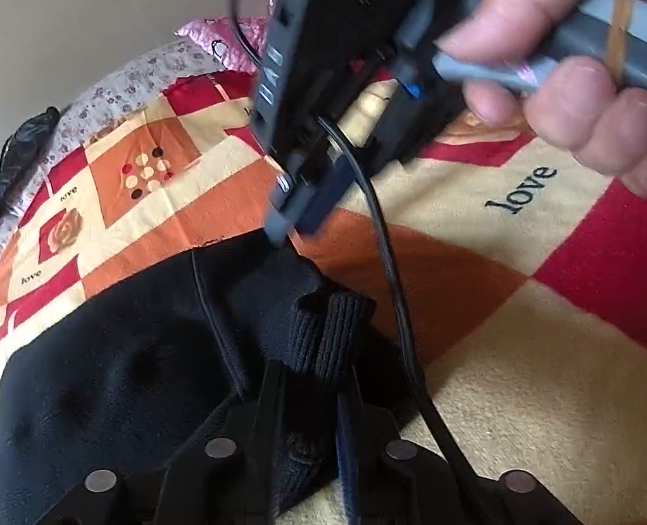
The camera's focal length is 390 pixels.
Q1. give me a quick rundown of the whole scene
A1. A black garment with a ribbed cuff lies on a red, orange and cream blanket printed with the word "love". A hand at the upper right holds a black gripper device with a cable over the garment, and another gripper's dark jaws are at the bottom edge. Floral bedding, something pink and a plain wall are in the background.

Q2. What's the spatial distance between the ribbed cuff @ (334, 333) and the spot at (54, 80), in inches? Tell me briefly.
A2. My estimate is 60.3 in.

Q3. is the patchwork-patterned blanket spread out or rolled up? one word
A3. Spread

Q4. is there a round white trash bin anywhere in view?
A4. No, there's no trash bin in view.

